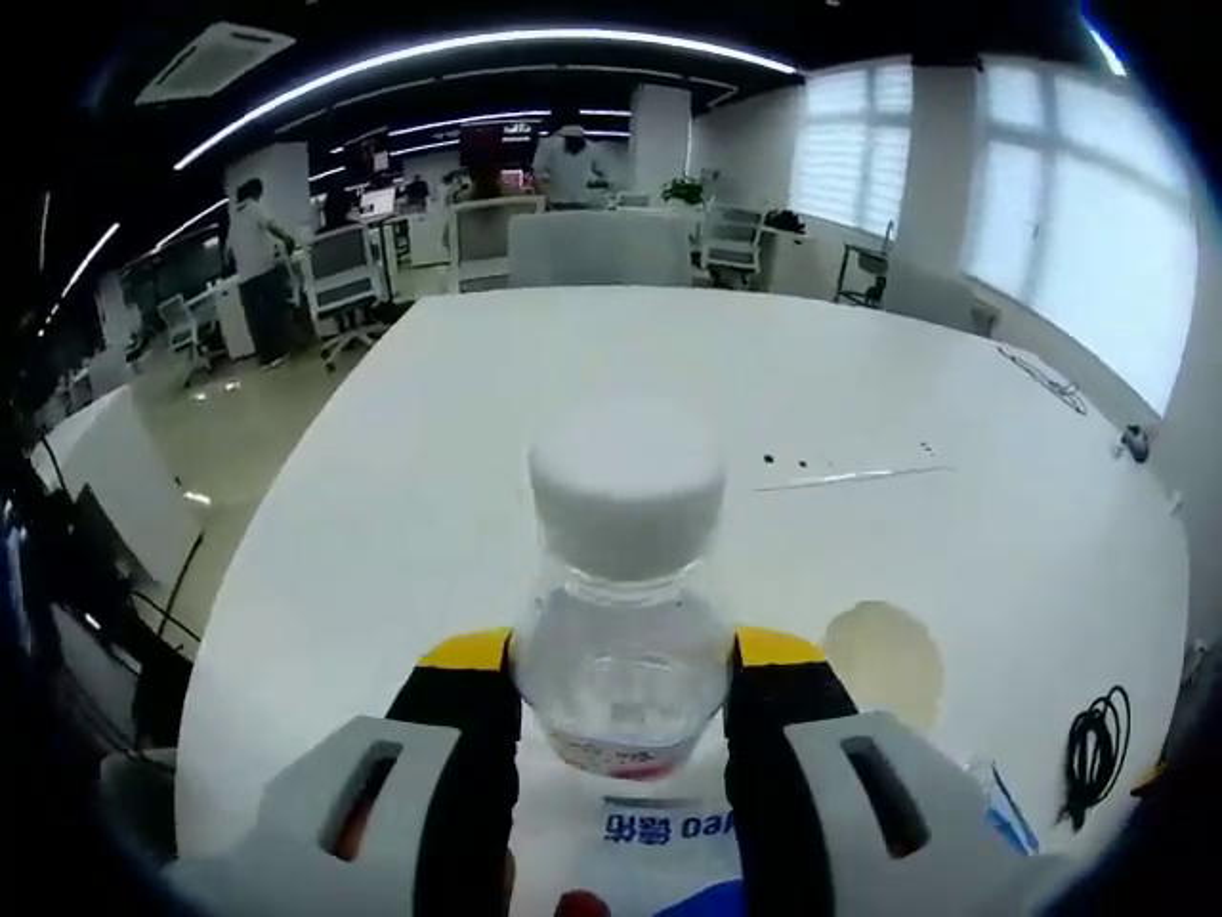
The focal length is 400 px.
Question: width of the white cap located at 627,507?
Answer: Approximately 0.029 metres

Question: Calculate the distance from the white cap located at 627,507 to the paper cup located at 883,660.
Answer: Approximately 0.145 metres

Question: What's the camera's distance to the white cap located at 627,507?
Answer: Approximately 0.054 metres

